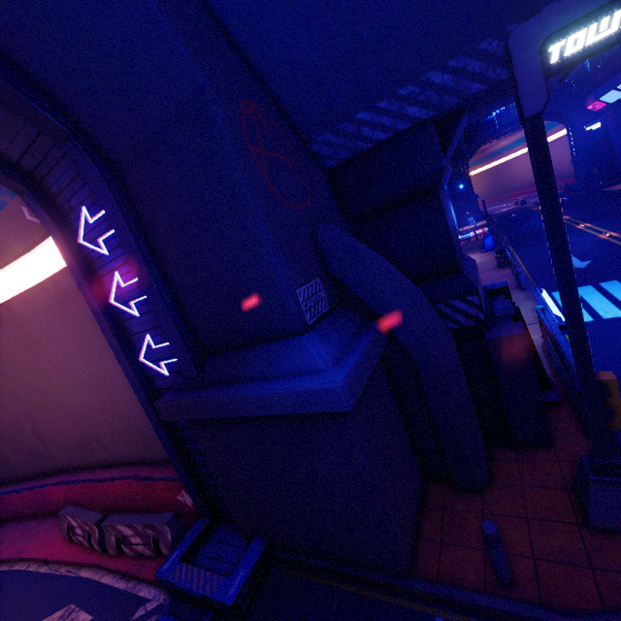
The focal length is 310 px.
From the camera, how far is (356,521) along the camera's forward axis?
17.6ft

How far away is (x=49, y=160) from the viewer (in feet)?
19.5

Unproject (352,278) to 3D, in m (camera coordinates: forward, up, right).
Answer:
(5.88, 0.60, 0.80)

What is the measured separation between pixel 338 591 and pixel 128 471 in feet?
25.0

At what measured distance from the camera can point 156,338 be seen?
6.71m

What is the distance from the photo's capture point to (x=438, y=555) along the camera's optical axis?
5441mm

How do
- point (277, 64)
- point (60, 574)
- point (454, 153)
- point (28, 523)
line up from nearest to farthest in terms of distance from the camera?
point (277, 64), point (60, 574), point (28, 523), point (454, 153)

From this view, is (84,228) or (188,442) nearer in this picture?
(84,228)

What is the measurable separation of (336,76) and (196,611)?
10.3m

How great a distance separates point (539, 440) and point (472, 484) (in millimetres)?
1877

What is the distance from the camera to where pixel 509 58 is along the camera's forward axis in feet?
12.3

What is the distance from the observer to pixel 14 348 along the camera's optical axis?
33.9ft

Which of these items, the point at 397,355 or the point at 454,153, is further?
the point at 454,153

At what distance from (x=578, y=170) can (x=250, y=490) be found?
187 feet

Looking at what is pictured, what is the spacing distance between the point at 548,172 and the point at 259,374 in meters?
5.02

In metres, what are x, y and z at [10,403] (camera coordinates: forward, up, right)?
(11.29, -3.37, -10.92)

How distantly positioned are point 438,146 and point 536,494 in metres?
6.91

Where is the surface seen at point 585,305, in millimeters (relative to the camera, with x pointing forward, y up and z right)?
(12203, 210, 10811)

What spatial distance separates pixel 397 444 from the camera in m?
6.05

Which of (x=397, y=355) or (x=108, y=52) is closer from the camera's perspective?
(x=108, y=52)

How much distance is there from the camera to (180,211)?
5266mm

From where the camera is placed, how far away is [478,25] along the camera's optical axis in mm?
4684

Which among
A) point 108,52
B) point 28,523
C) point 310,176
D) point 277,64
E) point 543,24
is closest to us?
point 543,24
